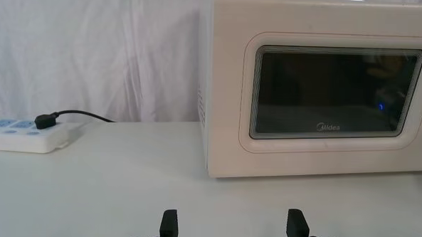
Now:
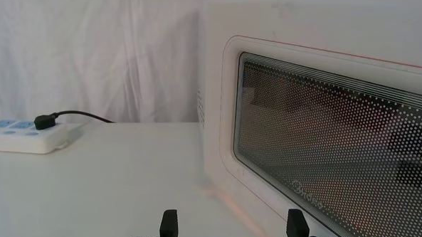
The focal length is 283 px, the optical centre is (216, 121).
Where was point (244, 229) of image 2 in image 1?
[246, 228]
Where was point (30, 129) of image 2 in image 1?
[30, 128]
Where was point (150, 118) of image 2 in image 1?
[151, 117]
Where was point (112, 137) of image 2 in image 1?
[112, 136]
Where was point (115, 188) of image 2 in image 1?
[116, 187]
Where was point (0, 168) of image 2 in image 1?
[1, 167]
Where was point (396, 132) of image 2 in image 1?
moved
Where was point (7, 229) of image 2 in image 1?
[8, 228]
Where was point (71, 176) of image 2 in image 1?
[72, 175]
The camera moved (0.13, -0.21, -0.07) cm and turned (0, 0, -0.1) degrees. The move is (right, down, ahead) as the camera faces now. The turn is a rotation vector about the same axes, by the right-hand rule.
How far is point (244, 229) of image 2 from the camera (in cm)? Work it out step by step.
Same point in image 1: (246, 228)
Lens distortion: small
With the camera's turn undone = (246, 228) rotated by (0, 0, 0.1) degrees = (246, 228)
Shift in x = 246 - 244 = 2 px, too small to triangulate
Depth by eye ≈ 32.1 cm
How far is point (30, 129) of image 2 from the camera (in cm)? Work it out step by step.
Same point in image 1: (30, 128)
Lens distortion: small
With the camera's turn undone = (30, 128) rotated by (0, 0, 0.1) degrees = (30, 128)
Shift in y = 128 - 129 = -1 px, too small to triangulate
Depth by eye ≈ 49.0 cm
